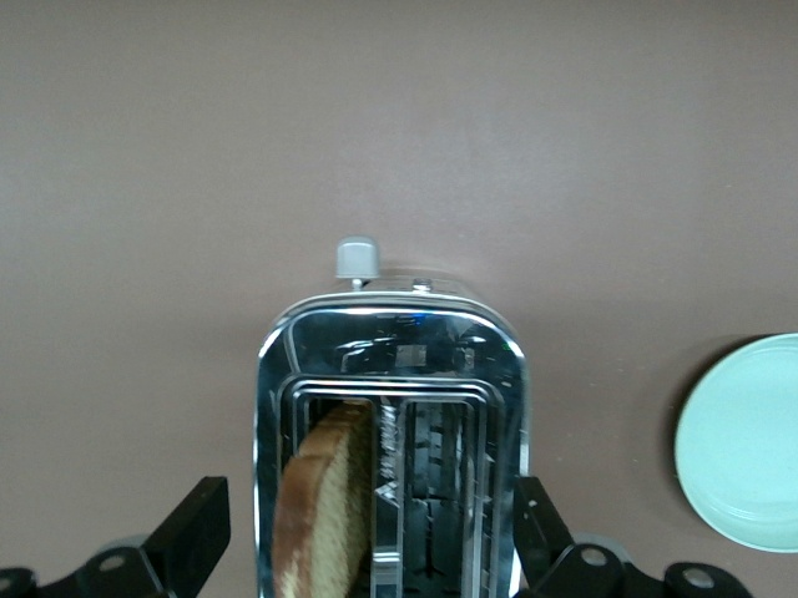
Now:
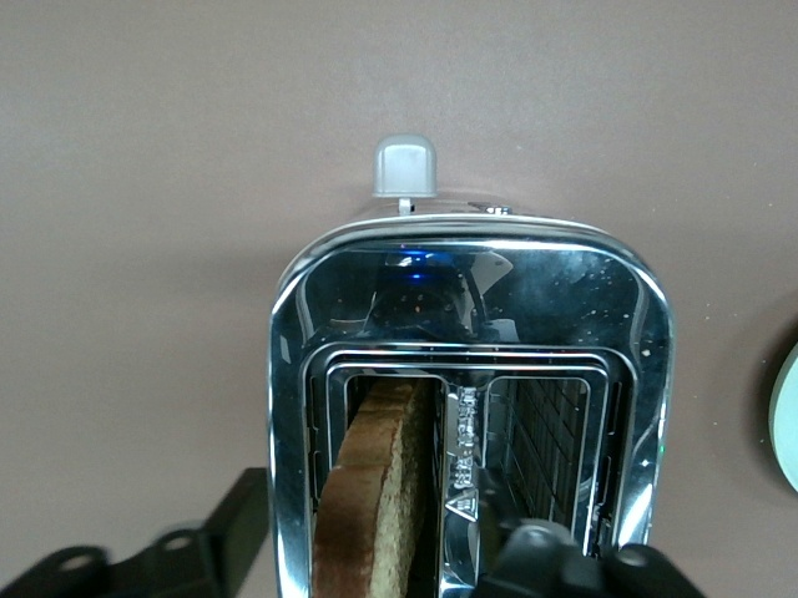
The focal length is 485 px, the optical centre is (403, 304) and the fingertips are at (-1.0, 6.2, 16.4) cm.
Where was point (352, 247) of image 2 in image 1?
[312, 312]
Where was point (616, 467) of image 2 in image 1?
[495, 467]
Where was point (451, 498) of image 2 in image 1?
[380, 488]
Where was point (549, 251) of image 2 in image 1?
[438, 316]
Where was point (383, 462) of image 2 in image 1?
[327, 455]
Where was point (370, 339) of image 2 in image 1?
[324, 373]
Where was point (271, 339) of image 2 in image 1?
[258, 373]
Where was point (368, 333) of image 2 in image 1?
[322, 369]
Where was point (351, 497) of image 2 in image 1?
[303, 474]
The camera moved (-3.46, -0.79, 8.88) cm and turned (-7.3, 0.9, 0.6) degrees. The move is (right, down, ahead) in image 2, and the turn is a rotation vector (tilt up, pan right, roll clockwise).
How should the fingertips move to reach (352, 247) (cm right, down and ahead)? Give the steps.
In image 1: (312, 312)
Lens distortion: small
With the camera's turn undone = (312, 312) rotated by (7.3, -0.9, -0.6) degrees = (303, 251)
Disparity in x = 303 - 352 = -49 px
Pixels from centre = 303 - 403 = -100 px
Depth = (focal length · move right - pixels from centre · move ahead) / disparity = (485 · (-3.46) - (-100) · 8.88) / (-49) = (-1678.1 - (-888)) / (-49) = -790.1 / (-49) = 16.1 cm
Right of the camera = (x - centre x) · depth / focal length = (352 - 403) · 16.1 / 485 = -1.7 cm
Down from the camera = (y - centre y) · depth / focal length = (247 - 304) · 16.1 / 485 = -1.9 cm
Offset = (right, down, depth) - fingertips = (-1.7, -1.9, 16.1) - (-1.0, 6.2, 16.4) = (-0.7, -8.1, -0.3) cm
Is that point where the fingertips would close? no
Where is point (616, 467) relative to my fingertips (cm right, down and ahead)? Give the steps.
In image 1: (495, 467)
Lens distortion: small
With the camera's turn undone = (495, 467) rotated by (7.3, -0.9, -0.6) degrees = (486, 399)
Disparity in x = 486 - 616 = -130 px
Pixels from centre = 486 - 403 = 83 px
Depth = (focal length · move right - pixels from centre · move ahead) / disparity = (485 · (-3.46) - 83 · 8.88) / (-130) = (-1678.1 - 737.04) / (-130) = -2415.14 / (-130) = 18.6 cm
Right of the camera = (x - centre x) · depth / focal length = (616 - 403) · 18.6 / 485 = 8.2 cm
Down from the camera = (y - centre y) · depth / focal length = (467 - 304) · 18.6 / 485 = 6.3 cm
Offset = (right, down, depth) - fingertips = (8.2, 6.3, 18.6) - (-1.0, 6.2, 16.4) = (9.2, 0.1, 2.2) cm
Is that point where the fingertips would close? no
